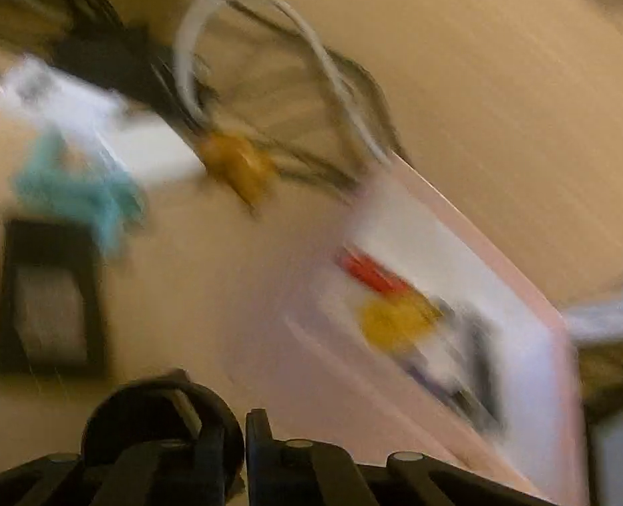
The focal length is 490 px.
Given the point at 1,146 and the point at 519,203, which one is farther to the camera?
the point at 519,203

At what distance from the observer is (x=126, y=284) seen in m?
0.23

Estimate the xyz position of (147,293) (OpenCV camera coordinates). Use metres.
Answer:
(-0.081, 0.019, 0.239)

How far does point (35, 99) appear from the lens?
0.870 ft

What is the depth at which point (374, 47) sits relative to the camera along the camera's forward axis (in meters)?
0.35

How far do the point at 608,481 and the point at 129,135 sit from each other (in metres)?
0.43

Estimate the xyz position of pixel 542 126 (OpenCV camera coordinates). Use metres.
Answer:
(0.179, -0.099, 0.350)

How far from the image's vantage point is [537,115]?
346 millimetres

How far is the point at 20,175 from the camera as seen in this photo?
22.2 cm

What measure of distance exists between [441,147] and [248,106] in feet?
0.52

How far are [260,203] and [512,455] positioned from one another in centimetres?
24.8

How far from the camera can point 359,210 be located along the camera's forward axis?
0.30 metres

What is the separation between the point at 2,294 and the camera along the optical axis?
0.18 m

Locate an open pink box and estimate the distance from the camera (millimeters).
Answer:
(540, 386), 344 millimeters

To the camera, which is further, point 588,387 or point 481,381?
point 588,387

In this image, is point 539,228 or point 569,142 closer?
point 569,142

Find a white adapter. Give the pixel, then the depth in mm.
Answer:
[153,149], 278 mm

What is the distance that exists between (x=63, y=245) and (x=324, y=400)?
0.14 meters

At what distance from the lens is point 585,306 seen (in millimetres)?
396

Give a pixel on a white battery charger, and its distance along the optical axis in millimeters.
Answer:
(39, 92), 270 millimeters
